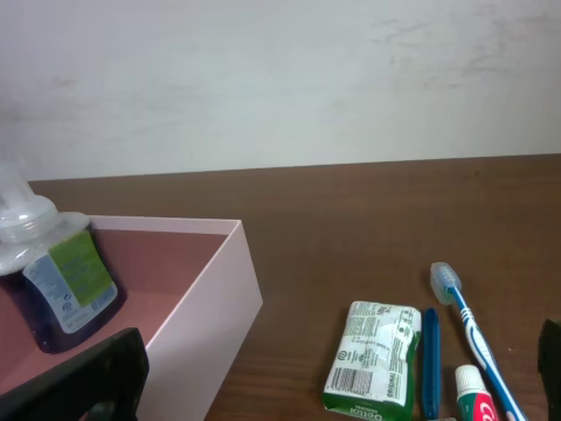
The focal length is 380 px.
How much farther forward along the tool axis is the toothbrush at (445, 281) than the fingertips?
(A) 199 millimetres (B) 300 millimetres
A
How much farther forward along the tool axis is the toothpaste tube at (475, 398) than the fingertips?
(A) 90 millimetres (B) 178 millimetres (C) 126 millimetres
A
Give the up/down error between the gripper's forward axis and the toothpaste tube at (475, 398), measured in the wrist camera view.
(A) up by 128 millimetres (B) down by 128 millimetres
B
Tell me the sideways offset of the toothpaste tube at (475, 398) relative to the end effector.
(A) left by 89 millimetres (B) right by 89 millimetres
B
